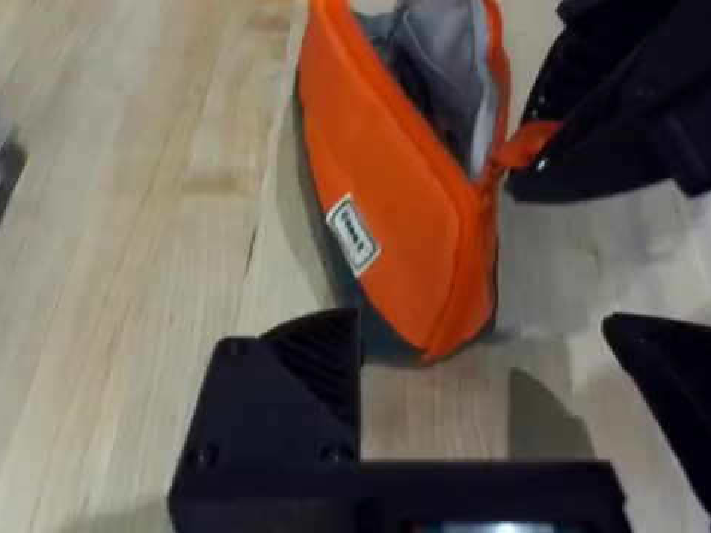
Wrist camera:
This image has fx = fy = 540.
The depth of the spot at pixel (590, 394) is 28.5 cm.
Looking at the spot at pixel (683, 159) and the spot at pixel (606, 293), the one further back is the spot at pixel (606, 293).
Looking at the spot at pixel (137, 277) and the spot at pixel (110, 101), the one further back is the spot at pixel (110, 101).
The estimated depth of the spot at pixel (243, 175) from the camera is 32.9 cm.
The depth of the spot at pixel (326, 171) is 26.6 cm.
